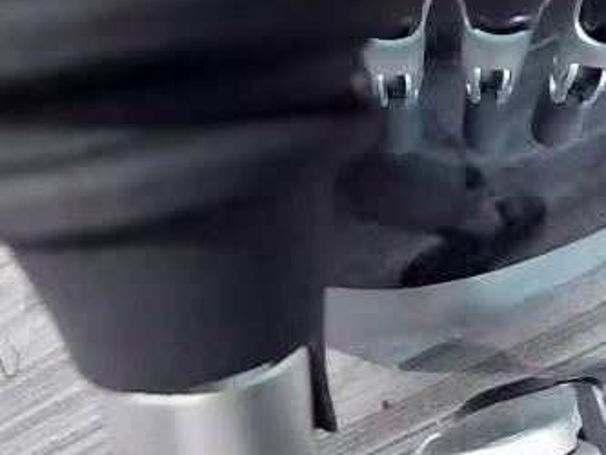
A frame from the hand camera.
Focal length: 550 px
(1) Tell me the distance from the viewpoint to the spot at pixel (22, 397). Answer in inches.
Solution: 31.0 inches
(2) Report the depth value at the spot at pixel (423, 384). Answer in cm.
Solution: 56.6 centimeters
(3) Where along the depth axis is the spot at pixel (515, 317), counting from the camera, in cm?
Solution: 54.3 centimeters
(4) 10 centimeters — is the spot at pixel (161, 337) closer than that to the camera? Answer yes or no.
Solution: Yes
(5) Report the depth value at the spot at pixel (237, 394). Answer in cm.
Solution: 6.2 centimeters
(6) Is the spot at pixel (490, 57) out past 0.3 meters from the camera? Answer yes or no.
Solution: No
